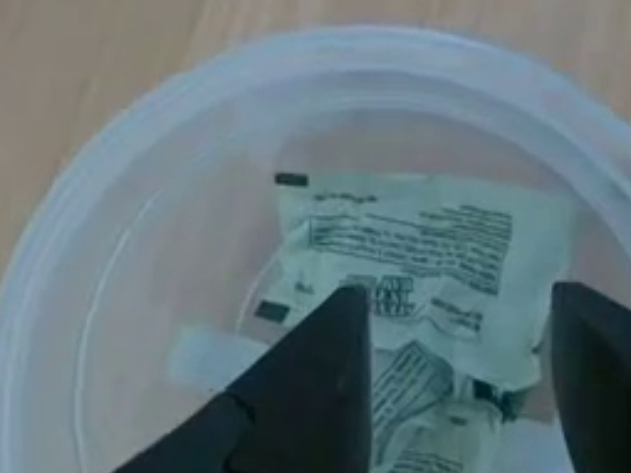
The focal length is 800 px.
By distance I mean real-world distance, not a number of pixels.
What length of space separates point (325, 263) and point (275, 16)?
5.8 cm

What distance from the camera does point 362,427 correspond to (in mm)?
92

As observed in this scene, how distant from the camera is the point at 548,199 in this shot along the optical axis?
13.2 cm

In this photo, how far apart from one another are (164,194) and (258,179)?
0.02 meters

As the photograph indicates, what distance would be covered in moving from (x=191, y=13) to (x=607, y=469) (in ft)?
0.41

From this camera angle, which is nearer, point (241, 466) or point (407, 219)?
point (241, 466)

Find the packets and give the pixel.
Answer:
(412, 298)

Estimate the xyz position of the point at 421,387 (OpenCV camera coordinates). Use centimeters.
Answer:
(1.8, 2.5, 13.6)

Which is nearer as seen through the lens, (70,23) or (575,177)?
(575,177)

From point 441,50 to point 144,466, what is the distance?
0.08m

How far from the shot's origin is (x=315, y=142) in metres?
0.15

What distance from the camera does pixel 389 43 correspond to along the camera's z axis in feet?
0.41

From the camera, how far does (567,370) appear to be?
9.7cm

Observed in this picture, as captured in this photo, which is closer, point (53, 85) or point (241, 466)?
point (241, 466)

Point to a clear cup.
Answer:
(53, 333)

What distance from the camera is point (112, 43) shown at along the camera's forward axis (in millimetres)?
175

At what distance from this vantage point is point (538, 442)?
0.15 meters

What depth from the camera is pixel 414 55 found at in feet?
0.41

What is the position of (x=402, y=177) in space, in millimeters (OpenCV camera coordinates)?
(15, -11, 140)
